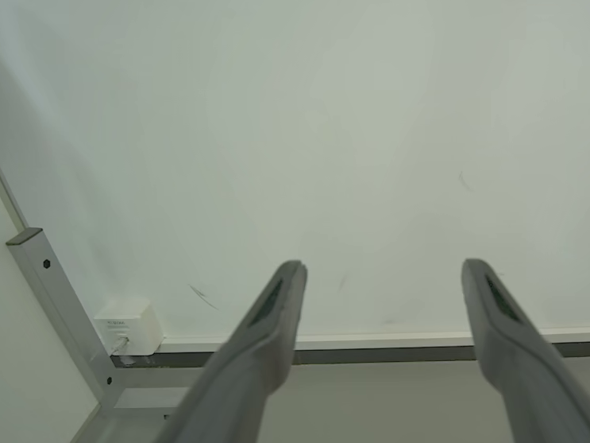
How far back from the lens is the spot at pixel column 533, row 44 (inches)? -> about 18.4 inches
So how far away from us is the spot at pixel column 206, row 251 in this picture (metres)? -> about 0.719 metres
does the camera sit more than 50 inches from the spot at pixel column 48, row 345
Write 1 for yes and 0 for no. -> 0
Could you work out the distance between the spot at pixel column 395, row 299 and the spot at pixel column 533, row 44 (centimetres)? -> about 45.5 centimetres
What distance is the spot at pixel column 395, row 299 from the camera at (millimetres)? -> about 686 millimetres
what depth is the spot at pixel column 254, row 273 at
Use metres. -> about 0.720 metres
